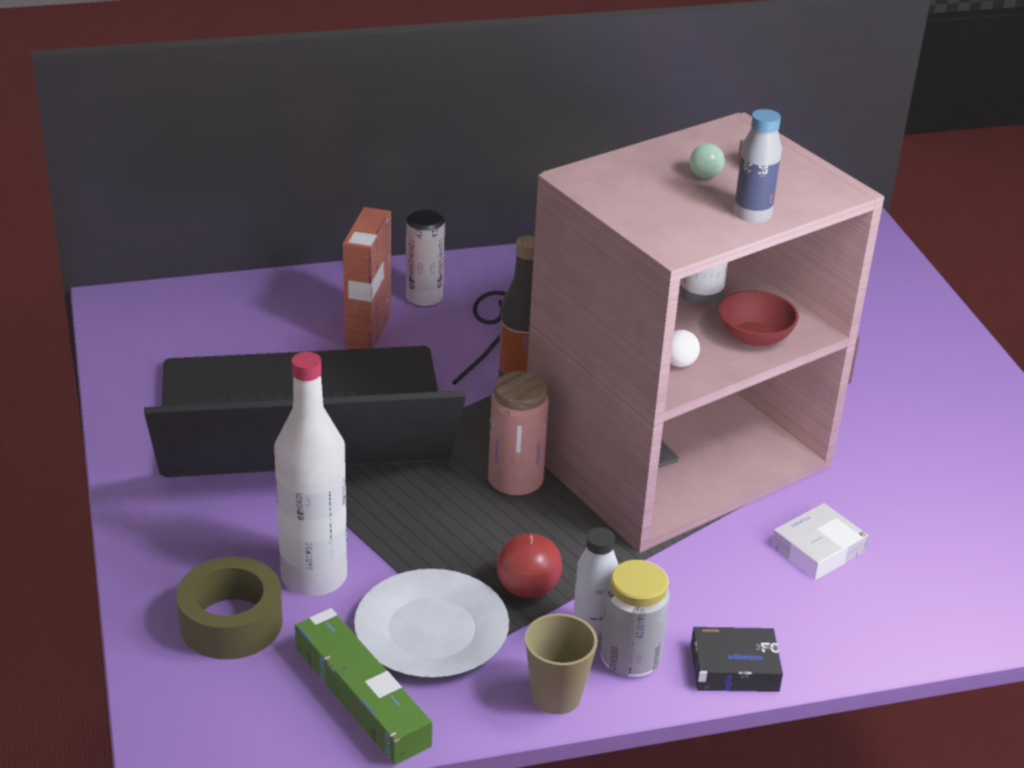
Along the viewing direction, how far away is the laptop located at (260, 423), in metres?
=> approximately 1.94 m
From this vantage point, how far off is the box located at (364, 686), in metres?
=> approximately 1.77 m
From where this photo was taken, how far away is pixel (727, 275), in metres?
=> approximately 2.14 m
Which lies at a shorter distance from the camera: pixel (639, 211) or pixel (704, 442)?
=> pixel (639, 211)
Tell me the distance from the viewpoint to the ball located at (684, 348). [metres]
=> approximately 1.94 m
